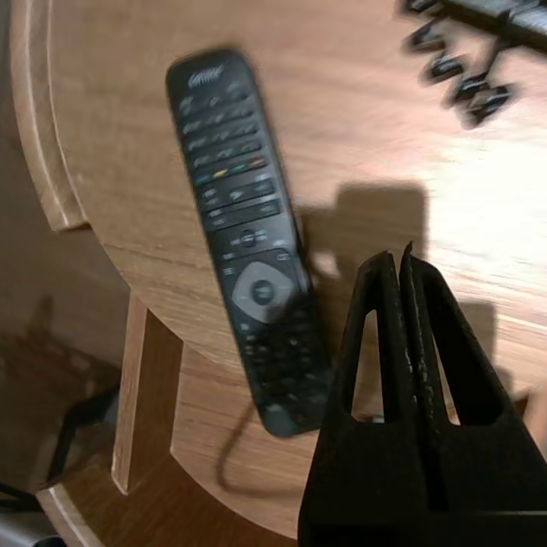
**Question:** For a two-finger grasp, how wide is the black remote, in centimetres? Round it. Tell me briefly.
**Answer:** Probably around 5 cm.

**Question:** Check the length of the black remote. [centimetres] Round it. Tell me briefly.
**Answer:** 20 cm, roughly.

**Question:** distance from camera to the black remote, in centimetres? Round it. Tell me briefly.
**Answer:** Its depth is about 25 cm.

